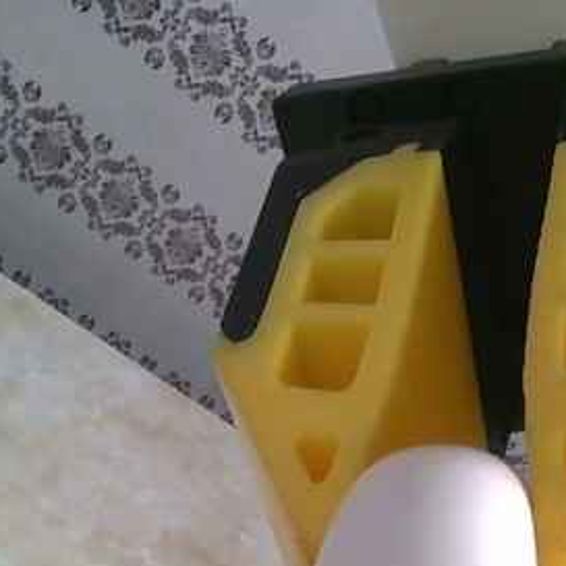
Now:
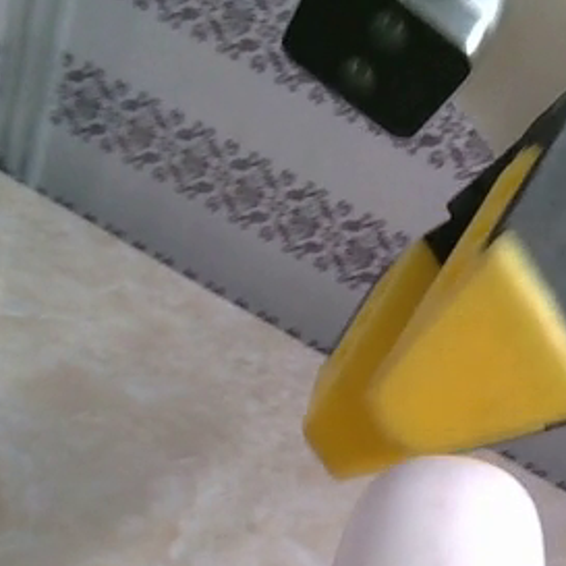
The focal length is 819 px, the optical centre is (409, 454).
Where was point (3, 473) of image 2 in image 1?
out of view
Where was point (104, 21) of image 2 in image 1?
out of view
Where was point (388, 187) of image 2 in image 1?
[92, 79]
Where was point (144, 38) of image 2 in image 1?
out of view
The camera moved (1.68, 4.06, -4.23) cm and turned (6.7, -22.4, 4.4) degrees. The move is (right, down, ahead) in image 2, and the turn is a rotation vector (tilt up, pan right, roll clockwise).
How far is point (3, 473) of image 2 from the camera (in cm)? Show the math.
Same point in image 1: out of view, so can't triangulate
Depth: about 43.8 cm
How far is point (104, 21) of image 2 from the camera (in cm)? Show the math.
Same point in image 1: out of view, so can't triangulate
Depth: about 73.0 cm
